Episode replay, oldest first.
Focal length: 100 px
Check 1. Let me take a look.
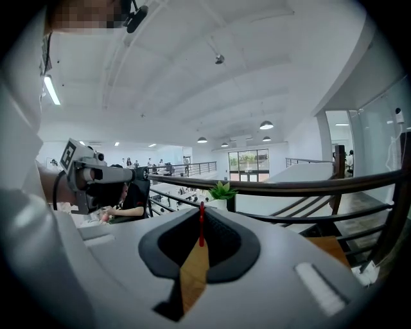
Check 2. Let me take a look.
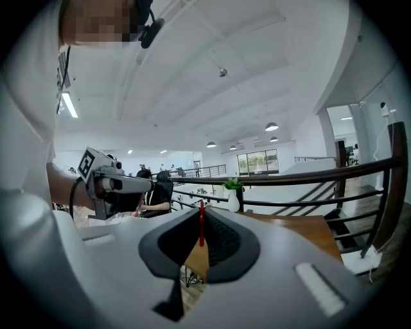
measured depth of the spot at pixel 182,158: 7.45 m.
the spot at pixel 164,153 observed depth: 7.17 m.
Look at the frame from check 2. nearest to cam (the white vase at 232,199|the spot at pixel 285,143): The white vase at 232,199.
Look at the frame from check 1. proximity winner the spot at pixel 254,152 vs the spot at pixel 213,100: The spot at pixel 213,100.
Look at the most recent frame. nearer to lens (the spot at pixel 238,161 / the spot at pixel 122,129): The spot at pixel 122,129.
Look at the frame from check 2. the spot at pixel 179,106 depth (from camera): 4.36 m.
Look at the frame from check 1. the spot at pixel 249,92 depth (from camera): 3.62 m.
